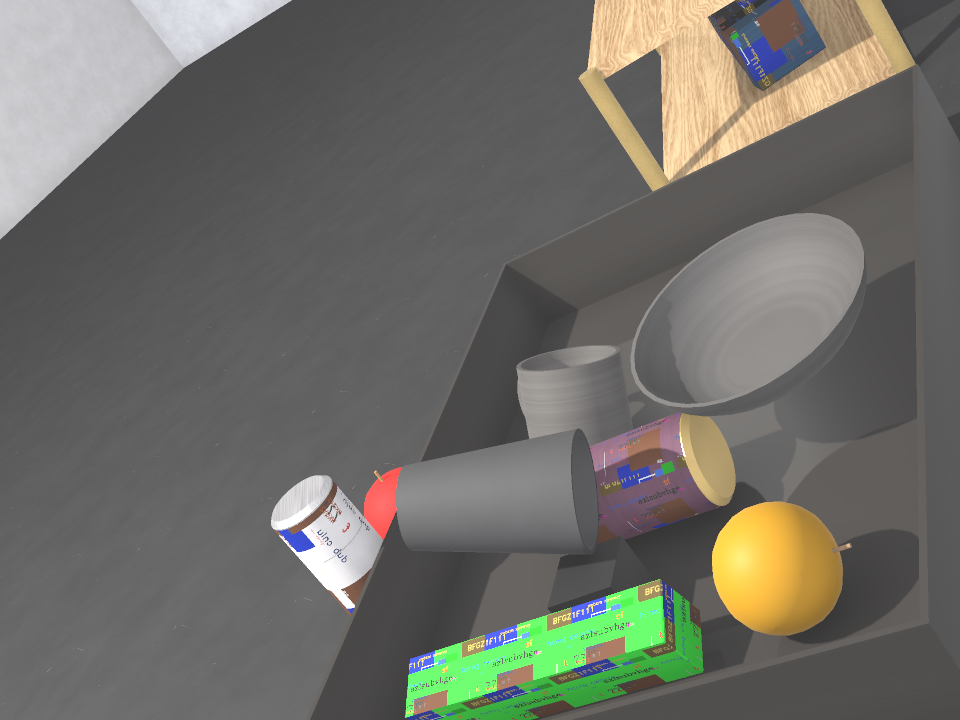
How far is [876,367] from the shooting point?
921 mm

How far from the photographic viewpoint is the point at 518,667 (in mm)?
815

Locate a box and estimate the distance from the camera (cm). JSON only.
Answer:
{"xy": [773, 41], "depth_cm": 138.9}

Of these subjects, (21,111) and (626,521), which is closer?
(626,521)

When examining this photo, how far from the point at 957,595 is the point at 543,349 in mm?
637

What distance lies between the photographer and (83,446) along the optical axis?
1928 millimetres

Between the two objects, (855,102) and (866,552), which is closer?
(866,552)

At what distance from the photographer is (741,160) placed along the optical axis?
1.156 m

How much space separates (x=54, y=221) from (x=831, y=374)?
335.2 centimetres

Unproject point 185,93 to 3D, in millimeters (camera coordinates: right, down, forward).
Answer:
(-949, -858, 4488)

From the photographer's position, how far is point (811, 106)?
130.3 centimetres

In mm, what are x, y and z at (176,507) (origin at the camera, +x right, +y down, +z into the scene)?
(-330, 160, 1515)

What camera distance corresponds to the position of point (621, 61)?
1.293m

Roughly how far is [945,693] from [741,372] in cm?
31.8

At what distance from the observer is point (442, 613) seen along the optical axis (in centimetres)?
100.1

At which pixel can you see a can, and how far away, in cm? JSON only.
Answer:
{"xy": [661, 475], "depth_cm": 87.5}

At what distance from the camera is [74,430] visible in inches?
79.67

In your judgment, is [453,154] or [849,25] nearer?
[849,25]

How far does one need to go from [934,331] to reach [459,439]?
1.356 ft
